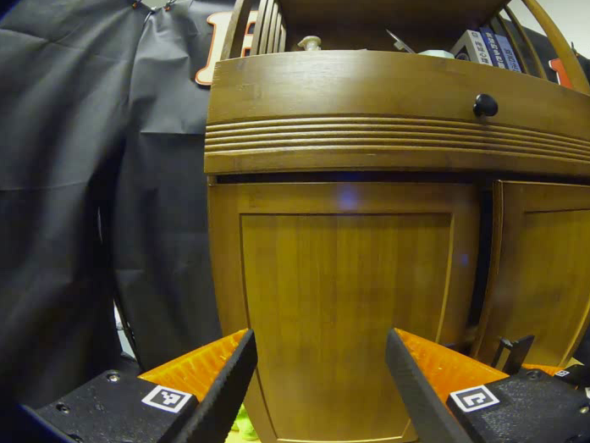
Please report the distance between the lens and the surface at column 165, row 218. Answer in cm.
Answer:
58.8 cm
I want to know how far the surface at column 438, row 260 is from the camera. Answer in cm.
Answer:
22.7 cm
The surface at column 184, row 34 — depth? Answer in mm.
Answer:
588 mm
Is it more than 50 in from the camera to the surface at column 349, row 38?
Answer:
nope
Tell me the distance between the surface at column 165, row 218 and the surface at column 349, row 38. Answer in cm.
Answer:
67.8 cm
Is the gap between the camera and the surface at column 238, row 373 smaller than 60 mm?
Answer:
nope
